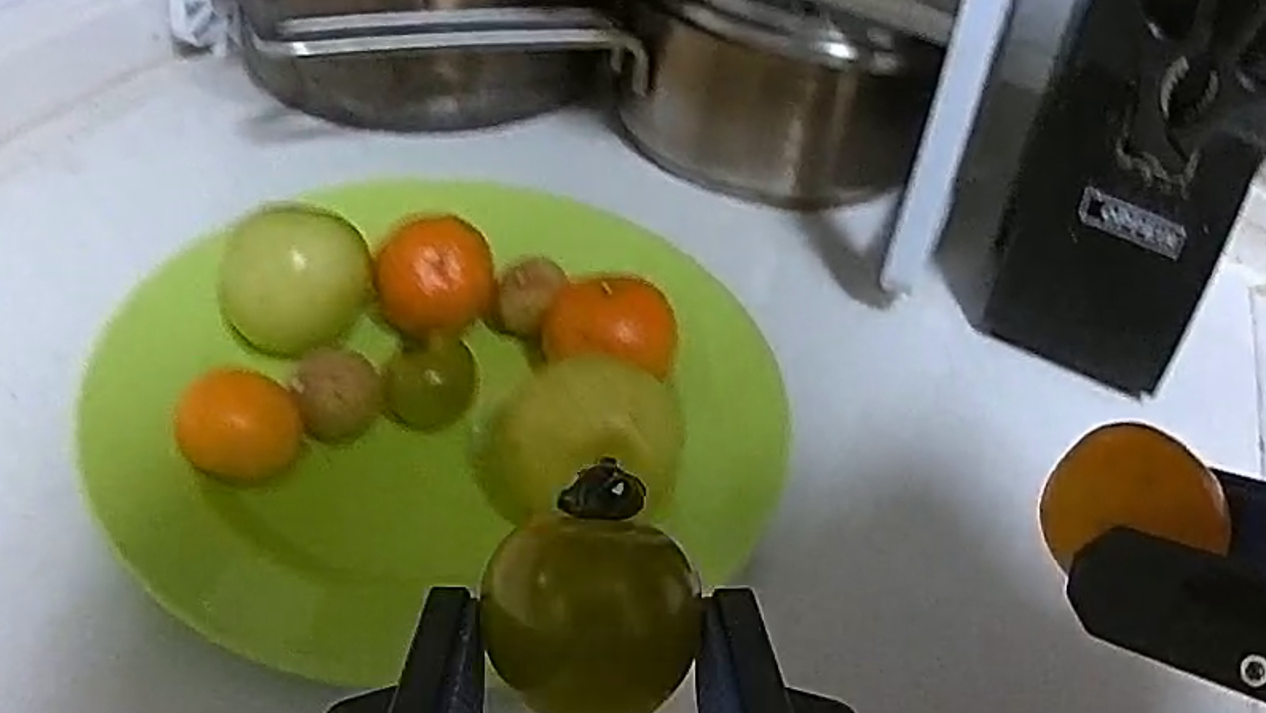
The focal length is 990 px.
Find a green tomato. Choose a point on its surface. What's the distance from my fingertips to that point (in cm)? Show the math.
Where the fingertips would meet: at (588, 623), depth ≈ 13.1 cm
Green tomato: at (593, 634), depth ≈ 11.1 cm
Ahead = object depth - fingertip depth = 11.1 - 13.1 = -2.0 cm
Right of the fingertips ≈ 0.1 cm
Down from the fingertips ≈ -0.4 cm
Distance = sqrt(ahead^2 + right^2 + down^2) = sqrt((-2.0)^2 + 0.1^2 + (-0.4)^2) = 2.0 cm
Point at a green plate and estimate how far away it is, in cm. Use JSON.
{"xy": [219, 578], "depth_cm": 23.9}
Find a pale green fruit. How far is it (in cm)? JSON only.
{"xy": [294, 283], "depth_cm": 29.6}
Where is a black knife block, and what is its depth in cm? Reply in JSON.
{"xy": [1159, 179], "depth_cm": 31.9}
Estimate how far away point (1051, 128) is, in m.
0.333
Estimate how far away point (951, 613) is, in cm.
27.3
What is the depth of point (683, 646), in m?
0.115
